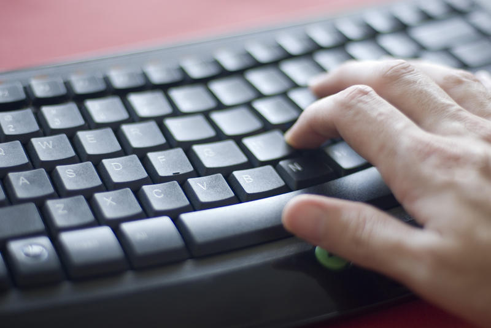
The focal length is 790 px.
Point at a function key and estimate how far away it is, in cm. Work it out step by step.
Location: (47, 90)
Edges: (27, 88), (67, 92)
Size in the image = sqrt((67 - 27)^2 + (92 - 88)^2) = 40 px
Actual size: about 1.8 cm
Depth = focal length * actual size / size in the image = 790 * 1.8 / 40 = 35.5 cm
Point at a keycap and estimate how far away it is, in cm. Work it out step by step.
Location: (269, 215)
Edges: (183, 237), (383, 184)
Size in the image = sqrt((383 - 183)^2 + (237 - 184)^2) = 207 px
Actual size: about 8.2 cm
Depth = focal length * actual size / size in the image = 790 * 8.2 / 207 = 31.3 cm
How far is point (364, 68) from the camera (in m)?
0.37
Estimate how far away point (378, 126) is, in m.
0.32
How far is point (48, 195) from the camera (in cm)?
30.2
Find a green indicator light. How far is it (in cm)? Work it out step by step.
Location: (329, 259)
Edges: (315, 252), (344, 266)
Size in the image = sqrt((344 - 315)^2 + (266 - 252)^2) = 32 px
Actual size: about 1.2 cm
Depth = focal length * actual size / size in the image = 790 * 1.2 / 32 = 29.6 cm
